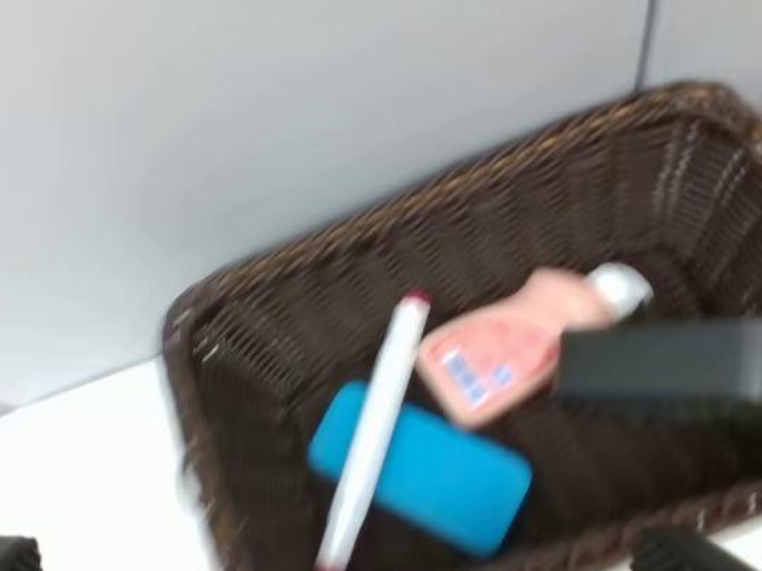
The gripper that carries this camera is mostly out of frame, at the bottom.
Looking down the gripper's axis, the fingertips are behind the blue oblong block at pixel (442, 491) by 26.4 cm.
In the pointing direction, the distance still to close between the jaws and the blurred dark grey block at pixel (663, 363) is 22.3 cm.
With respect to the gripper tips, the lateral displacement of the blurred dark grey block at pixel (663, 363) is 14.1 cm right.
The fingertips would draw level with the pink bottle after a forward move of 29.3 cm.
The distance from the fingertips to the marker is 30.2 cm.
